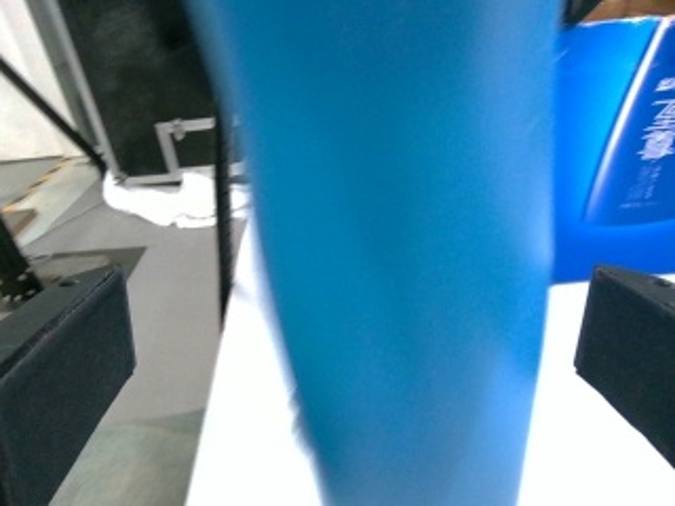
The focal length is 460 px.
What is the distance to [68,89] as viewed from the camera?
94.45 inches

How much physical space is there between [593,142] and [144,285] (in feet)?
4.885

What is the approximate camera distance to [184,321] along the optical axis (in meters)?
1.328

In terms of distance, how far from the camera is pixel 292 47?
61 mm

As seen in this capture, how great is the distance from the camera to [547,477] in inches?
8.30

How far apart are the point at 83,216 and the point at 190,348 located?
119.9 cm

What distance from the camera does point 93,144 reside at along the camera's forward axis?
2.298 m

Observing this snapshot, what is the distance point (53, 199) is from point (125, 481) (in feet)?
7.796

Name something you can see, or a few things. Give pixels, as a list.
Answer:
- bottle (403,241)

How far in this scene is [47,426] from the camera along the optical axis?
0.204 feet

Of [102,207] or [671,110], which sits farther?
[102,207]

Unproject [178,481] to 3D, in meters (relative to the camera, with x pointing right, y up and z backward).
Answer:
(-0.116, -0.167, -0.325)

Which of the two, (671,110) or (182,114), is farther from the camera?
(182,114)

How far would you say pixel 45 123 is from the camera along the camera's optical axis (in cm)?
274.0

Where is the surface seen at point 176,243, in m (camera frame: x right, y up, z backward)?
(-0.619, 0.037, -1.719)

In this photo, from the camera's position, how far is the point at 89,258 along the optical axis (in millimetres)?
1707

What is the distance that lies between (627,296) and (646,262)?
276 mm

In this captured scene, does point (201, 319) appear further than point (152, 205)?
No
